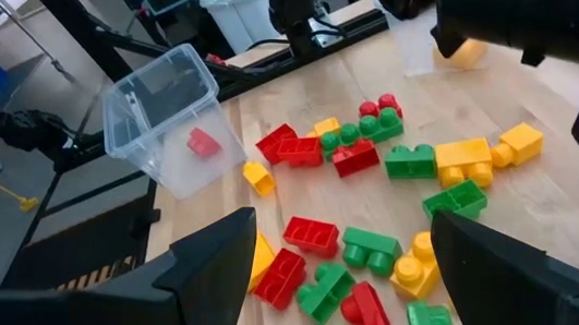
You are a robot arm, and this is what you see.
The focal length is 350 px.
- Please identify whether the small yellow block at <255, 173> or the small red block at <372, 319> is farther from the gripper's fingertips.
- the small yellow block
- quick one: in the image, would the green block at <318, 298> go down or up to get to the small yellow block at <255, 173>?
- up
